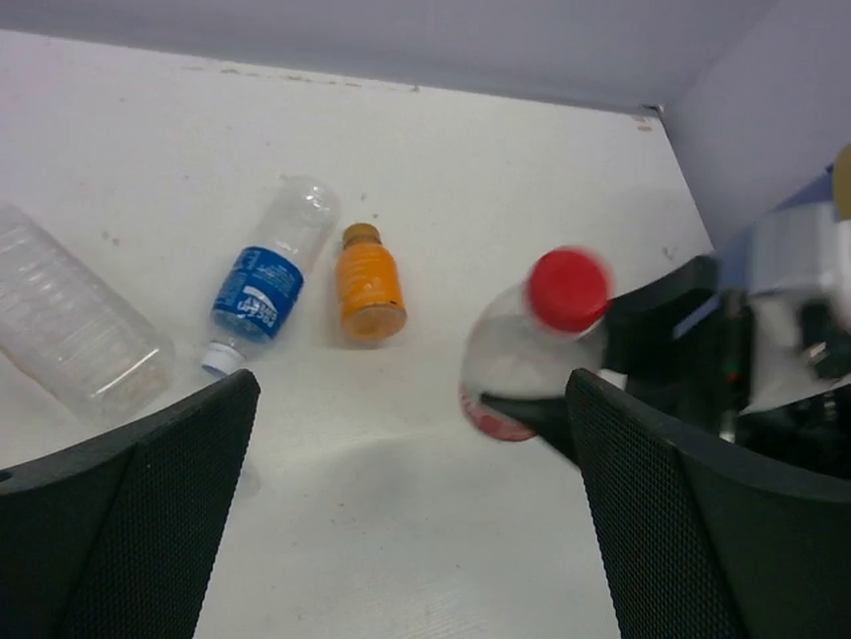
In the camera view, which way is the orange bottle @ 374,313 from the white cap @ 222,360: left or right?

right

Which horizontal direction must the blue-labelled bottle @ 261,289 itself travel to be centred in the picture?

right

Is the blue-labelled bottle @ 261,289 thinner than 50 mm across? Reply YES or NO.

NO.

